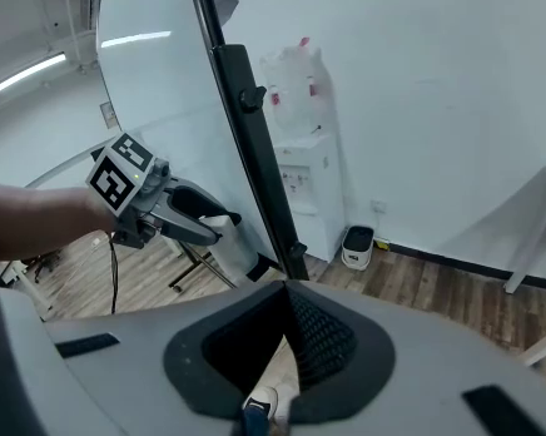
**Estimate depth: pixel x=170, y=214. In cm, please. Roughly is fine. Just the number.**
24

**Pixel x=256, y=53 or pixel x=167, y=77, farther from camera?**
pixel x=256, y=53

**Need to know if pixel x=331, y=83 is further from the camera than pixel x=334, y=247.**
No.

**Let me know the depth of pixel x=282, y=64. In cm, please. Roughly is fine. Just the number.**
72

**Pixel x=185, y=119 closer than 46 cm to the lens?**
Yes.

